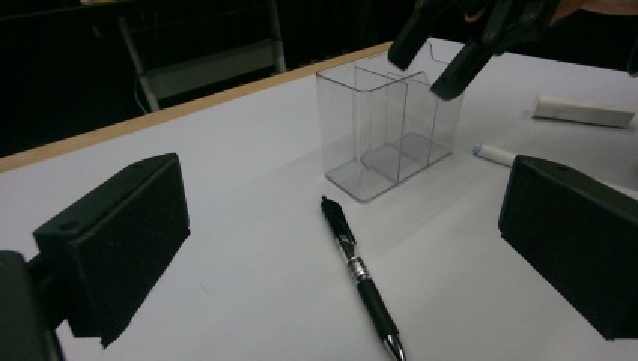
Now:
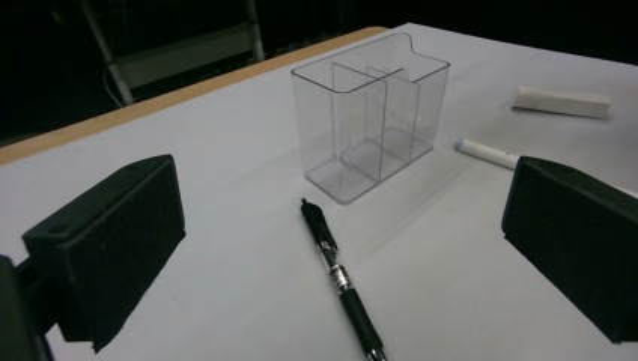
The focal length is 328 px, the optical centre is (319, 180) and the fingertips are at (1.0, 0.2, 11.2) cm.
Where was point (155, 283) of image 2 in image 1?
[167, 277]
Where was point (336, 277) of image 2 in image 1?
[353, 268]
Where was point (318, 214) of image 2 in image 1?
[337, 210]
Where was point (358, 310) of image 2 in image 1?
[375, 299]
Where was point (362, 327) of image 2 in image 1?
[378, 314]
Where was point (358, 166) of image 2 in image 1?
[378, 168]
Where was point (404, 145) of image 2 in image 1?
[422, 149]
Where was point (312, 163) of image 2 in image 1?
[332, 163]
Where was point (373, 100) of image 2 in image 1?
[394, 100]
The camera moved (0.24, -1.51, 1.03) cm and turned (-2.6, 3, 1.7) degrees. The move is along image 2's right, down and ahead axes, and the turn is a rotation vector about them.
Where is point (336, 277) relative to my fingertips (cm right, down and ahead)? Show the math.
Match in image 1: (353, 268)
Lens distortion: small
Corrected for the turn = (353, 268) rotated by (2.6, -3, -1.7) degrees = (338, 251)
Shift in y = 251 - 277 = -26 px
Pixels from centre = 251 - 180 = 71 px
Depth = (focal length * move down - pixels from centre * move ahead) / shift = (328 * (-1.51) - 71 * 1.03) / (-26) = (-495.28 - 73.13) / (-26) = -568.41 / (-26) = 21.9 cm
Right of the camera = (x - centre x) * depth / focal length = (336 - 319) * 21.9 / 328 = 1.1 cm
Down from the camera = (y - centre y) * depth / focal length = (277 - 180) * 21.9 / 328 = 6.5 cm
From the fingertips = (right, down, depth) - fingertips = (1.1, 6.5, 21.9) - (1.0, 0.2, 11.2) = (0.1, 6.3, 10.7) cm
Is that point where the fingertips would close? no
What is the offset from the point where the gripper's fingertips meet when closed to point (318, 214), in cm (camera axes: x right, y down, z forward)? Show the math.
Match in image 1: (337, 210)
Lens distortion: small
Corrected for the turn = (337, 210) rotated by (2.6, -3, -1.7) degrees = (320, 195)
Shift in y = 195 - 214 = -19 px
Pixels from centre = 195 - 180 = 15 px
Depth = (focal length * move down - pixels from centre * move ahead) / shift = (328 * (-1.51) - 15 * 1.03) / (-19) = (-495.28 - 15.45) / (-19) = -510.73 / (-19) = 26.9 cm
Right of the camera = (x - centre x) * depth / focal length = (318 - 319) * 26.9 / 328 = -0.1 cm
Down from the camera = (y - centre y) * depth / focal length = (214 - 180) * 26.9 / 328 = 2.8 cm
From the fingertips = (right, down, depth) - fingertips = (-0.1, 2.8, 26.9) - (1.0, 0.2, 11.2) = (-1.1, 2.6, 15.7) cm
Is that point where the fingertips would close? no
